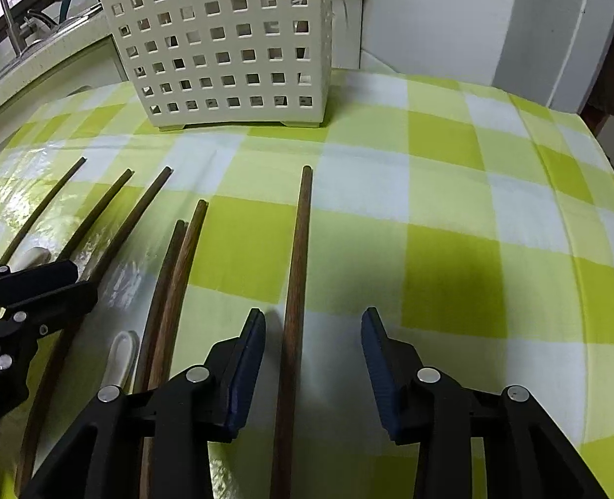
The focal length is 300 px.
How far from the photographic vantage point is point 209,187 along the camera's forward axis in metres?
0.177

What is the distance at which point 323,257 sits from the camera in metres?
0.148

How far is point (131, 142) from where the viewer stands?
0.214m

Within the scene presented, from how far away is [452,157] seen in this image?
0.598 feet

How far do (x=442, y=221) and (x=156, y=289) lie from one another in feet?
0.514

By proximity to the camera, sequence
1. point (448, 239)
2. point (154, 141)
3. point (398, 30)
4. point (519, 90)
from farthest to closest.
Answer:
point (398, 30), point (519, 90), point (154, 141), point (448, 239)

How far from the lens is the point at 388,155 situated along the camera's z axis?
184 mm

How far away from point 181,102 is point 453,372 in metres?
0.236

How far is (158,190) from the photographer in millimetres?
180

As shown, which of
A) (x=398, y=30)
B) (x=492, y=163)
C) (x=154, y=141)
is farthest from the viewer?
(x=398, y=30)

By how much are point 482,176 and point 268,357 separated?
0.555 feet

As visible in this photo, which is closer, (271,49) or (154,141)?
(271,49)

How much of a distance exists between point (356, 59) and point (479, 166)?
19.34 inches

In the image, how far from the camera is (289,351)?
0.124 m

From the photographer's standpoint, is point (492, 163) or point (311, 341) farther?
point (492, 163)

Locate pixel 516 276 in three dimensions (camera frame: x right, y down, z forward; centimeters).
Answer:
(11.3, 1.5, 13.4)

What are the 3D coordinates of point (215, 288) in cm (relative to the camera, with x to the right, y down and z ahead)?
(-4.5, 1.9, 14.2)

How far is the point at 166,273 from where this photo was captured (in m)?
0.146

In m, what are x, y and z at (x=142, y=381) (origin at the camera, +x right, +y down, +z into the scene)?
(-0.076, 0.061, 0.116)

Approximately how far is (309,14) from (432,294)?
0.159 meters

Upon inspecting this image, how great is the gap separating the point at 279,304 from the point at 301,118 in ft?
0.424

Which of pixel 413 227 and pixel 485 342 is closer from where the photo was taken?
pixel 485 342

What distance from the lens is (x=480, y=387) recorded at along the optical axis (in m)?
0.109
